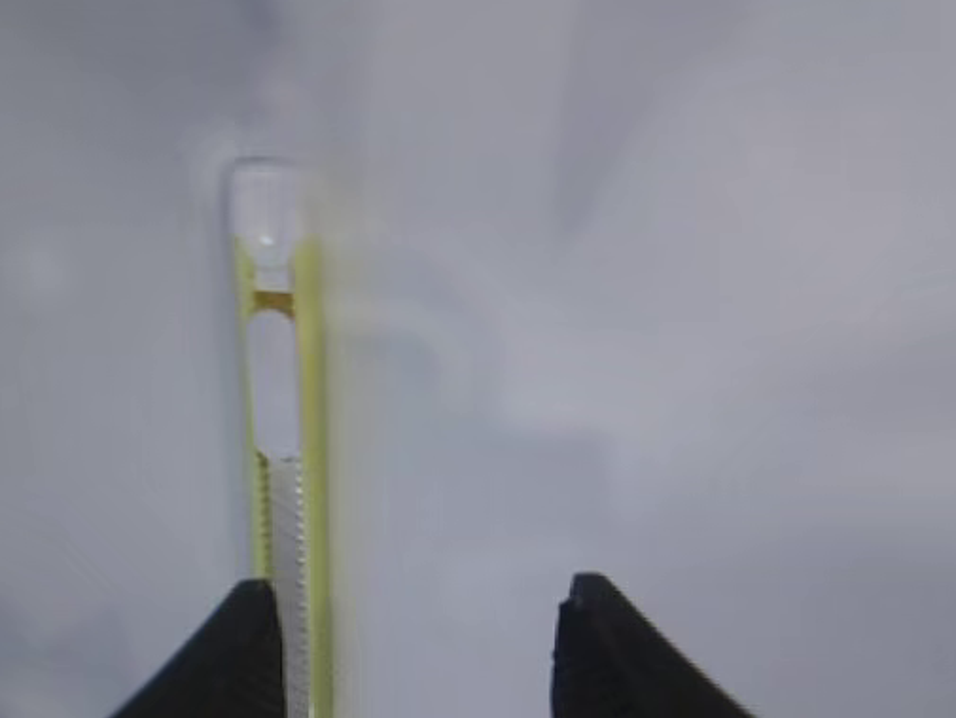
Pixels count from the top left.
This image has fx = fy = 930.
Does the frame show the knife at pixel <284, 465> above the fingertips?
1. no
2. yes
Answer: 2.
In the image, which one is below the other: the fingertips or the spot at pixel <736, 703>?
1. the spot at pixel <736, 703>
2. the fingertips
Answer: 1.
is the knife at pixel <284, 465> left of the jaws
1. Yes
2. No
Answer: 1.
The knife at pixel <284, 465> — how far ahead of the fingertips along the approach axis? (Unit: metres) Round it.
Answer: 0.06 m
